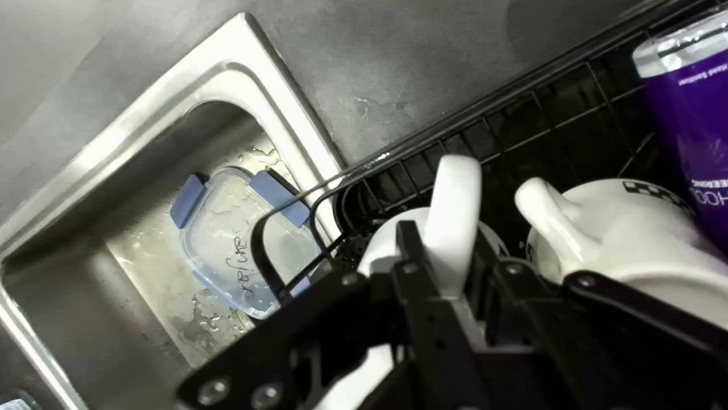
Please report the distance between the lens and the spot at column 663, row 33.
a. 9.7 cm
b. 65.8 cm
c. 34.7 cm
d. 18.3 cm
d
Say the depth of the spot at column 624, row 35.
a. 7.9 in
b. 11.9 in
a
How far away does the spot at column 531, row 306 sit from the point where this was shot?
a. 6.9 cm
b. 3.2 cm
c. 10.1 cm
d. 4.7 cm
c
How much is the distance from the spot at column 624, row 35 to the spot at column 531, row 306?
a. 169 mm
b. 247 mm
a
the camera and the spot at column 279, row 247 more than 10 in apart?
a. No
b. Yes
b
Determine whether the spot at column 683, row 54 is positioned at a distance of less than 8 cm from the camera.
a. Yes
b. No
b
